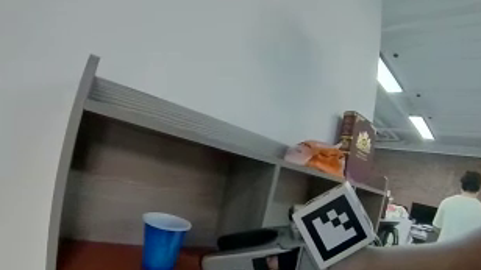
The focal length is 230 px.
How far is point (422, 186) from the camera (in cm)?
444.0
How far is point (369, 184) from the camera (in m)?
0.753
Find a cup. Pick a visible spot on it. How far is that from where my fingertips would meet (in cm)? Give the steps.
Where the fingertips would meet: pixel (257, 265), depth ~ 11.0 cm
Cup: pixel (161, 241), depth ~ 31.8 cm
Forward = object depth - fingertip depth = 31.8 - 11.0 = 20.8 cm
Right of the fingertips ~ -12.1 cm
Down from the fingertips ~ 6.7 cm
Distance = sqrt(forward**2 + right**2 + down**2) = sqrt(20.8**2 + (-12.1)**2 + 6.7**2) = 25.0 cm
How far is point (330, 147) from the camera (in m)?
0.564
